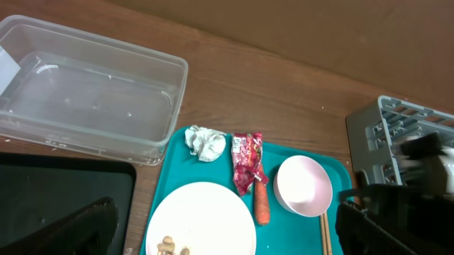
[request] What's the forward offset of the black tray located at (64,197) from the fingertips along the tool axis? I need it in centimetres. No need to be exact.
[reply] approx. 22cm
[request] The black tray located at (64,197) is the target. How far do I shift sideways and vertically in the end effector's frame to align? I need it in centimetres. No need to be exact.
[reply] left by 27cm / down by 20cm
